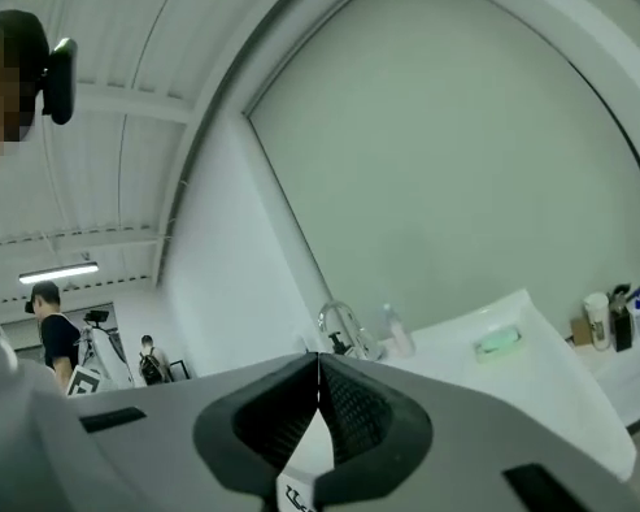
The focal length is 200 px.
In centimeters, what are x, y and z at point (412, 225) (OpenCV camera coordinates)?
(37.4, -12.5, 74.6)

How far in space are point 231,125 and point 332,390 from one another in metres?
1.625

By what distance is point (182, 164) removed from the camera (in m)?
1.589

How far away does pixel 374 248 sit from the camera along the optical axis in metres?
0.854

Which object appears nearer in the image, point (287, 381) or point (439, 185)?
point (287, 381)

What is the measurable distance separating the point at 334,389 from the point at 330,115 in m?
1.141

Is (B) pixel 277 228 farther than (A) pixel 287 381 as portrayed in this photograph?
Yes

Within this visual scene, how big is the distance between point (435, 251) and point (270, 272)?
2.640 feet

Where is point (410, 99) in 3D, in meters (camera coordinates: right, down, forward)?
(0.385, -0.669, 0.659)

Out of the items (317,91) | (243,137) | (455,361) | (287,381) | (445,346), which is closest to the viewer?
(287,381)

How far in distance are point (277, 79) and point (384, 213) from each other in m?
1.245

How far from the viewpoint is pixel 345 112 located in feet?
2.762

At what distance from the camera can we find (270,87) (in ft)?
3.738

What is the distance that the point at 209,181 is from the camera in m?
1.432

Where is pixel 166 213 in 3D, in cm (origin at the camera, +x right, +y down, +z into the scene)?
(-191.0, -52.9, 206.1)

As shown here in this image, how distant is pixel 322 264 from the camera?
1038 millimetres

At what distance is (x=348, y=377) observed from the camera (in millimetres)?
77

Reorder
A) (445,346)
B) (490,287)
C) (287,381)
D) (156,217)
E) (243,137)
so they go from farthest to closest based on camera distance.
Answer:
(156,217)
(243,137)
(490,287)
(445,346)
(287,381)

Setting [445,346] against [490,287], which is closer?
[445,346]

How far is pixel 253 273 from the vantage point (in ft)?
3.755

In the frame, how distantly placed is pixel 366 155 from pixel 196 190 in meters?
1.597

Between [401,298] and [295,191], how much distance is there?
80.6 centimetres

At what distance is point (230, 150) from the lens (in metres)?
1.206
